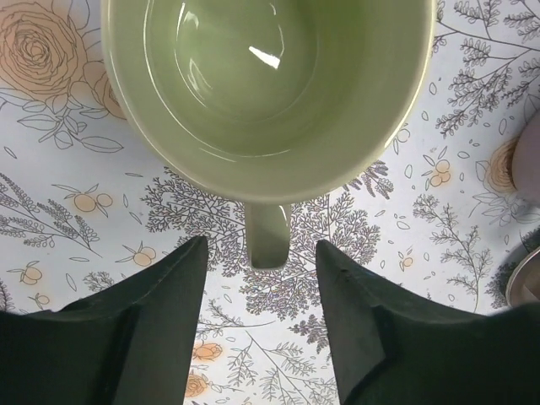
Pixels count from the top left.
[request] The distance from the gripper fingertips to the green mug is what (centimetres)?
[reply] 7.3 cm
